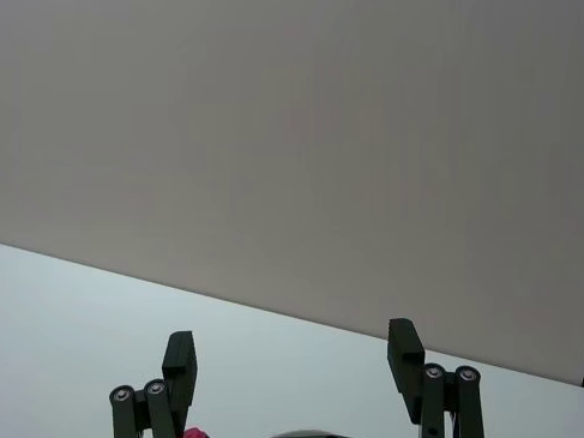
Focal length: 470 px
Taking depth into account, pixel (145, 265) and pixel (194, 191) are 144 mm apart.
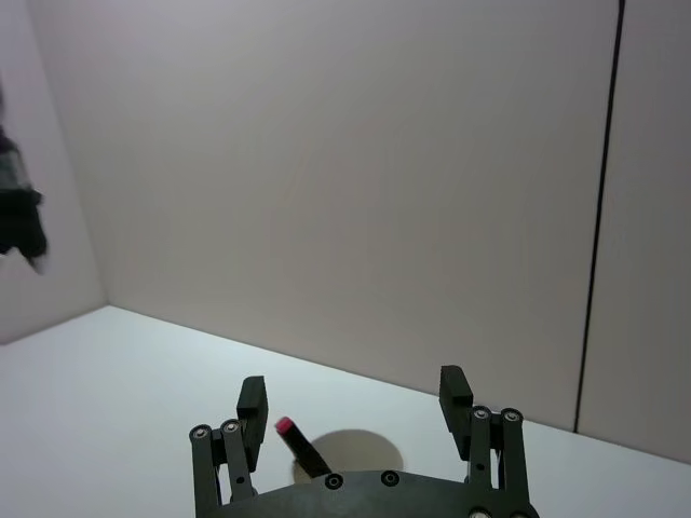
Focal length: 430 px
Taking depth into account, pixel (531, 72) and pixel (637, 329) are 276 mm apart.
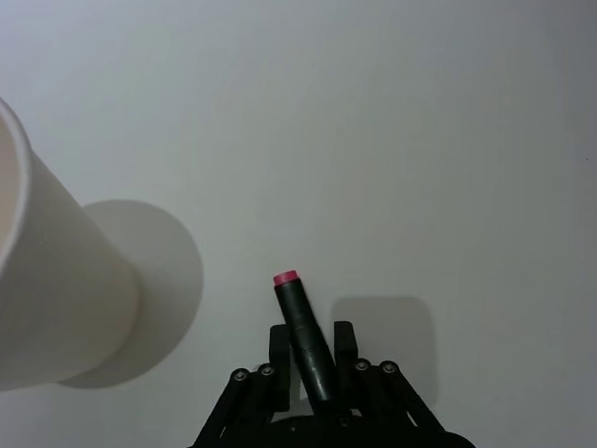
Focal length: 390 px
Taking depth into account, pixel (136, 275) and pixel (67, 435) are 75 mm apart.
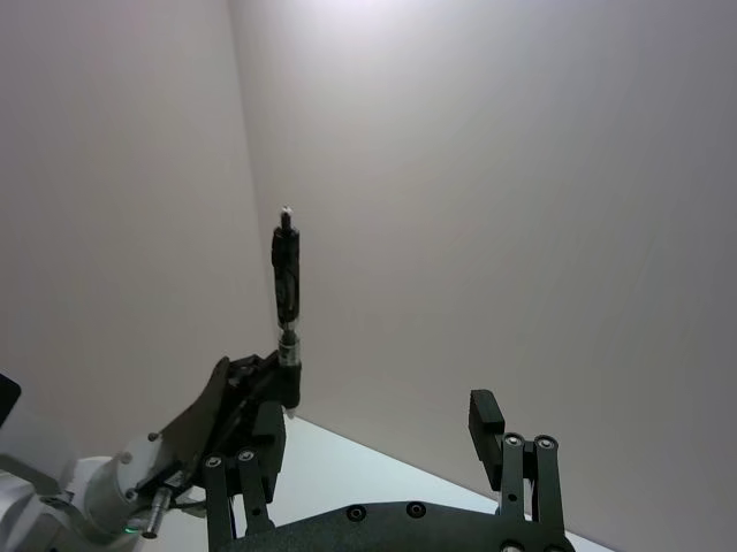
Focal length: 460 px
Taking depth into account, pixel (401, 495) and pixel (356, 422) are 200 mm apart.
